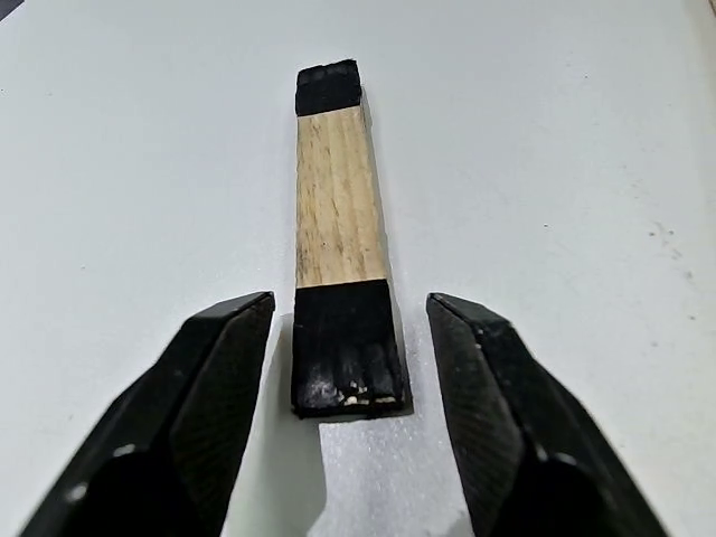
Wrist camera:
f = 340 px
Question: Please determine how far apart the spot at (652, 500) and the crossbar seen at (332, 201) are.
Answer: 118mm

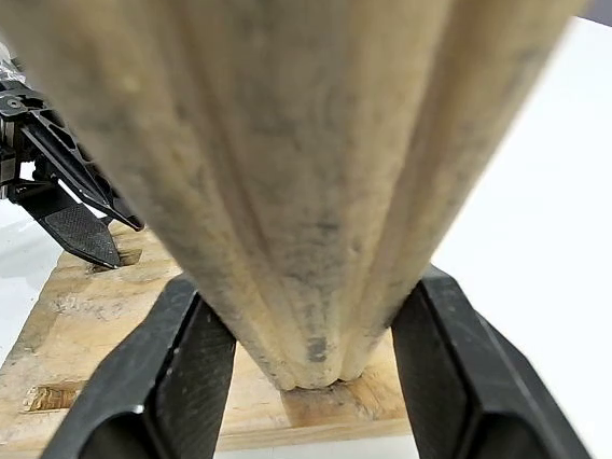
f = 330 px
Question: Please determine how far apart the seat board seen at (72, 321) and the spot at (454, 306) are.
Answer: 220mm

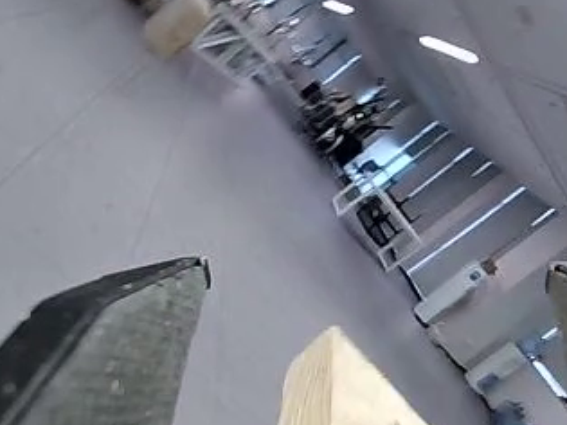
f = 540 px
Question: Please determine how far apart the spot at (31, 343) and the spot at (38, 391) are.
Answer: 9mm

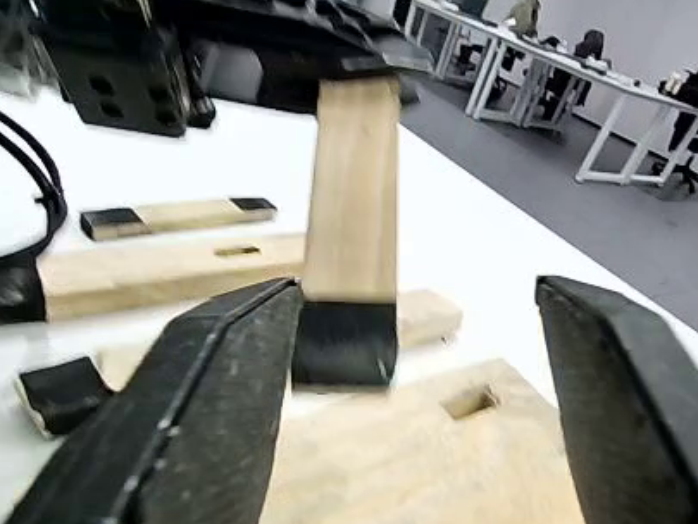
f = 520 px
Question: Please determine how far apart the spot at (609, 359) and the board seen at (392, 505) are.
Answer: 167mm

